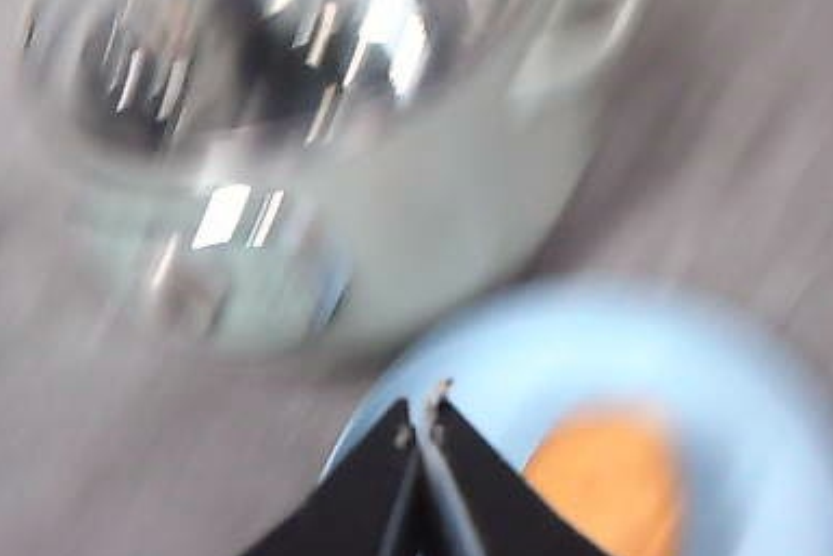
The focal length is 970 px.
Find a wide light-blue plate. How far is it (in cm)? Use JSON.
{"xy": [782, 524], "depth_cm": 35.5}
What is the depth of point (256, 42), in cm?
51.0
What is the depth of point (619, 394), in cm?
40.7
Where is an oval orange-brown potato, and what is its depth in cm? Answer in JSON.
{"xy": [604, 466], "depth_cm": 32.8}
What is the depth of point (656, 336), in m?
0.41
